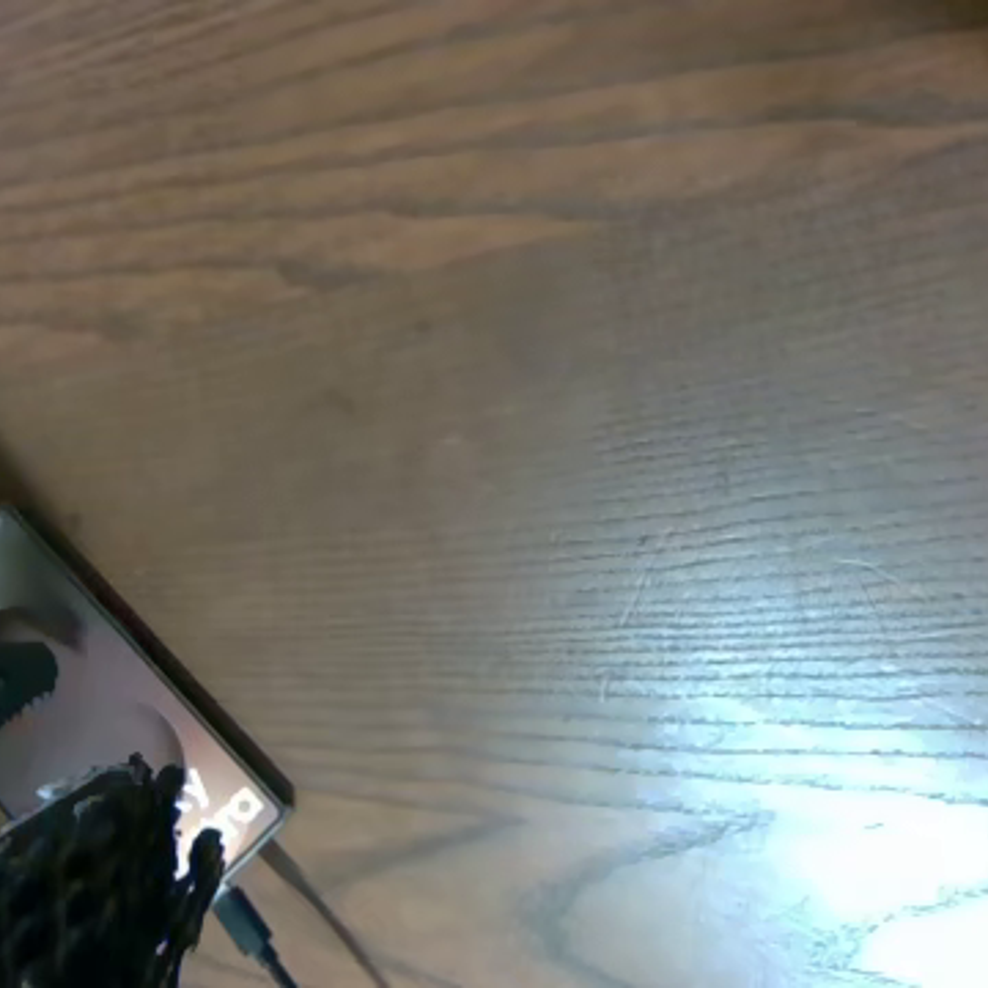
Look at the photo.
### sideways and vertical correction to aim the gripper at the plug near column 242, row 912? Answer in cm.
Left 13.1 cm, down 21.5 cm

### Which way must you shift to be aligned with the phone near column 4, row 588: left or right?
Left

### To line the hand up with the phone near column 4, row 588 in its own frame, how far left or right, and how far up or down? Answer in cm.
Left 22.2 cm, down 10.2 cm

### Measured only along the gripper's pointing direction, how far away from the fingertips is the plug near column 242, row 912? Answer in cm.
Approximately 16.7 cm

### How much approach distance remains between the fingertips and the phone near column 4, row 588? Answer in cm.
Approximately 21.6 cm

